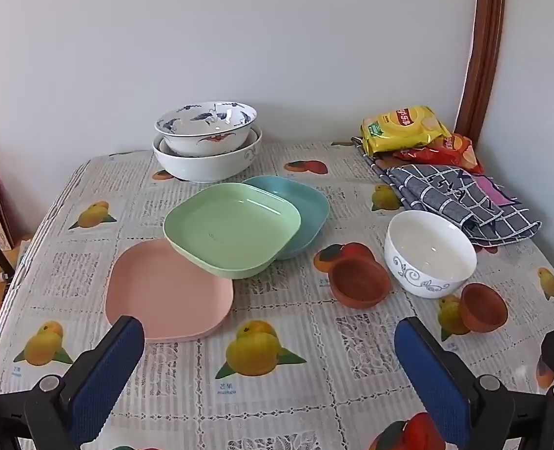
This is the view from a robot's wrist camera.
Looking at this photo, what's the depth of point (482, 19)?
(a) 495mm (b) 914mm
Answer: a
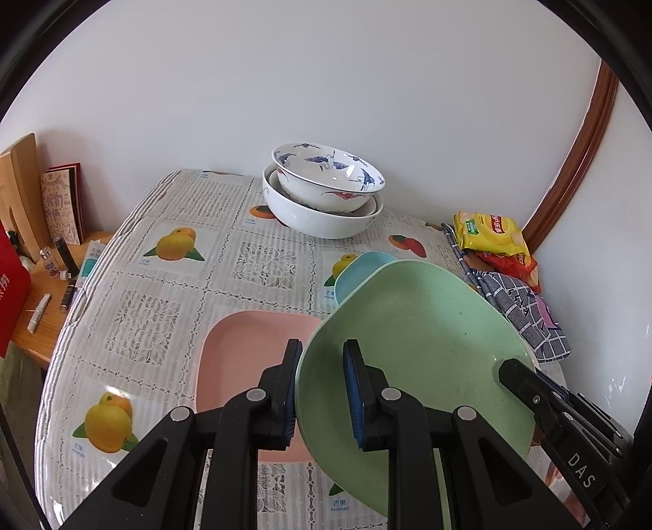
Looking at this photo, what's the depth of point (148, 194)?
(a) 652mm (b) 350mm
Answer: b
